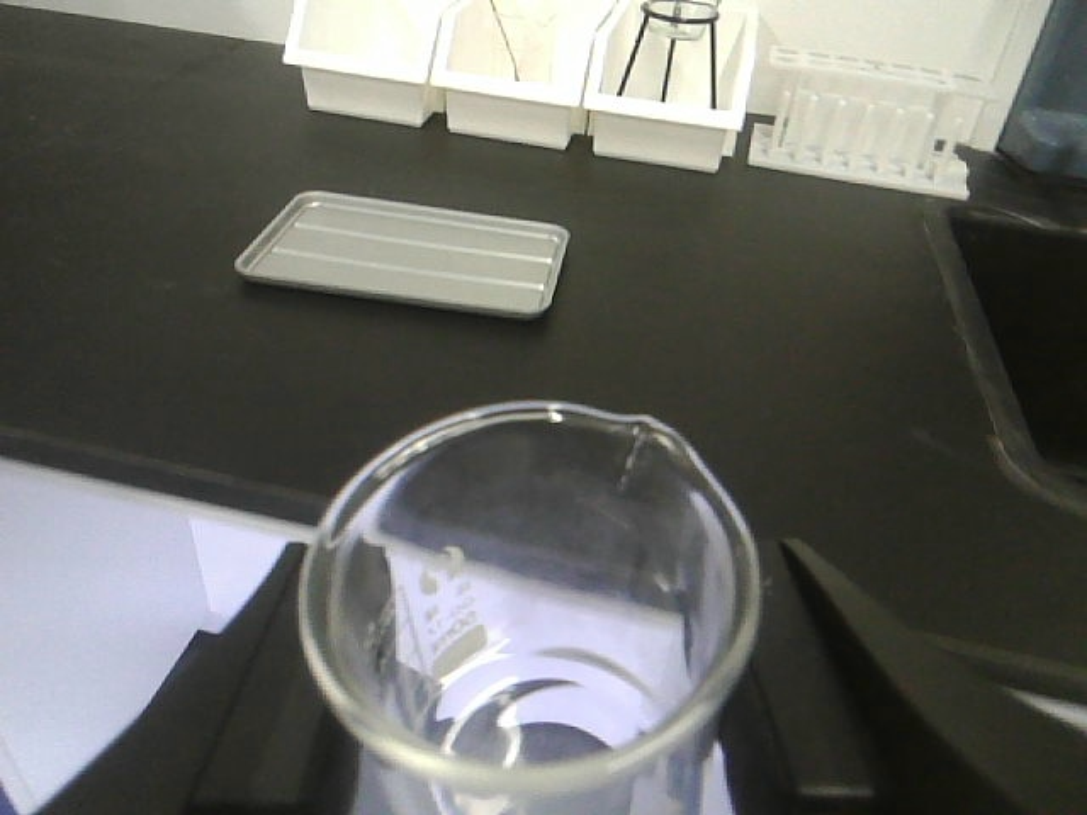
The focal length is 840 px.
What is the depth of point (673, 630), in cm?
11.1
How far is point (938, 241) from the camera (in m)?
0.77
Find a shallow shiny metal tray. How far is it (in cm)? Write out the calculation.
Pixel: (345, 245)
Opposite edges: (261, 232), (557, 274)
Size in pixels = sqrt((557 - 261)**2 + (274 - 232)**2) = 299 px
True size ~ 23.5 cm
Depth = focal length * true size / size in pixels = 840 * 23.5 / 299 = 66.0 cm
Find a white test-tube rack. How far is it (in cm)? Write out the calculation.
Pixel: (873, 123)
Opposite edges: (778, 107), (963, 136)
Size in pixels = sqrt((963 - 778)**2 + (136 - 107)**2) = 187 px
True size ~ 19.3 cm
Depth = focal length * true size / size in pixels = 840 * 19.3 / 187 = 86.7 cm
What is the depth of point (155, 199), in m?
0.72
